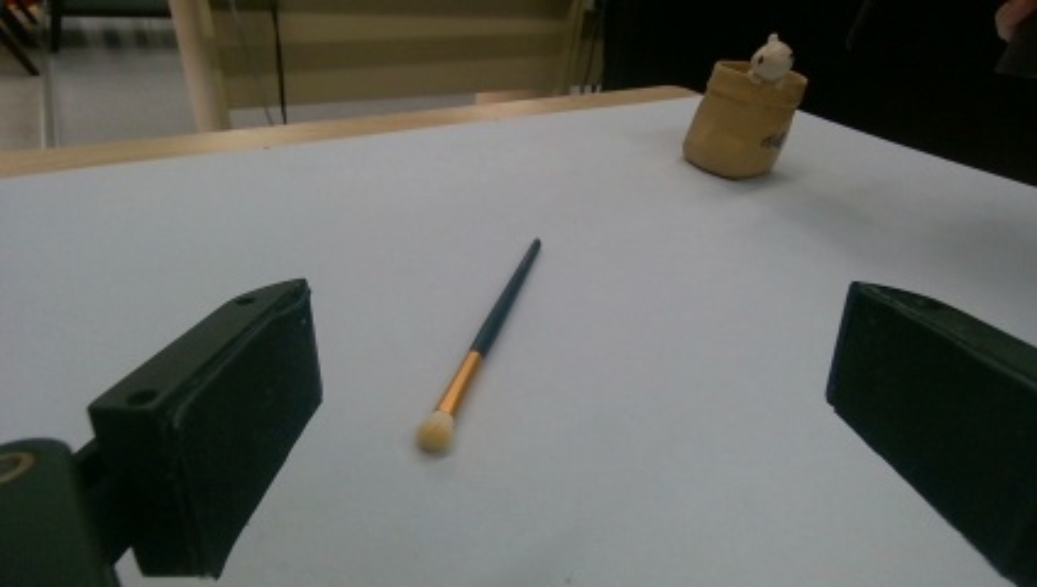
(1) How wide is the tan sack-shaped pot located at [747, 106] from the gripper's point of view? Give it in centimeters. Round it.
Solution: The real width of the tan sack-shaped pot located at [747, 106] is roughly 7 centimeters.
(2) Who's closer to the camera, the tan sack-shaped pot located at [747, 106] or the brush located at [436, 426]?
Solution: Of the two, the tan sack-shaped pot located at [747, 106] and the brush located at [436, 426], the one nearest the camera is the brush.
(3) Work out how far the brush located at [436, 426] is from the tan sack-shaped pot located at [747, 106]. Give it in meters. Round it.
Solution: Measured in 3D, the distance from the brush located at [436, 426] to the tan sack-shaped pot located at [747, 106] is 0.35 meters.
